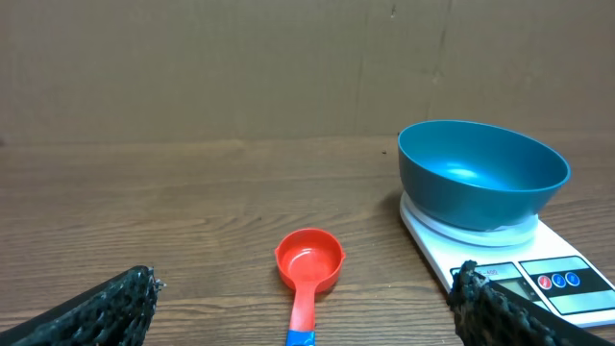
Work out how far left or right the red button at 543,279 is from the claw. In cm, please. Right 22.0 cm
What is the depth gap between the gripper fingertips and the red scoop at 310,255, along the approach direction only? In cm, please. Approximately 18.4 cm
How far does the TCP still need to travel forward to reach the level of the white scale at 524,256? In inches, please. Approximately 6.7 in
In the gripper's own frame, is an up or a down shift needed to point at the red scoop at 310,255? Down
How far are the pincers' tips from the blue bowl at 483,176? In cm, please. Approximately 37.6 cm
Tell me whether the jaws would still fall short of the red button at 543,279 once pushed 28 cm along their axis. No
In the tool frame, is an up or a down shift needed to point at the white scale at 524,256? Down
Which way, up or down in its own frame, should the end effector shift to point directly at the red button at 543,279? Down
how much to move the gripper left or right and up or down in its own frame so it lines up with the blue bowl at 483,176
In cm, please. Right 22.4 cm; down 10.5 cm
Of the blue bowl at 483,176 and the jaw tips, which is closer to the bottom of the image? The jaw tips
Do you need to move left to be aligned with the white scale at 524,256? No
